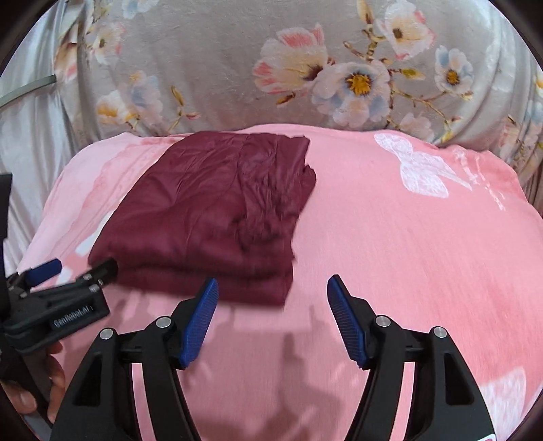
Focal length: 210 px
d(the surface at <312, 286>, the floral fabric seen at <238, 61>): 489 mm
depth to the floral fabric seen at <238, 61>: 369 mm
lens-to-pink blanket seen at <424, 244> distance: 214 mm
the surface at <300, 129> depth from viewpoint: 496 mm
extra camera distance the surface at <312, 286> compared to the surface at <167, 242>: 33 mm
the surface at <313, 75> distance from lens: 396 mm
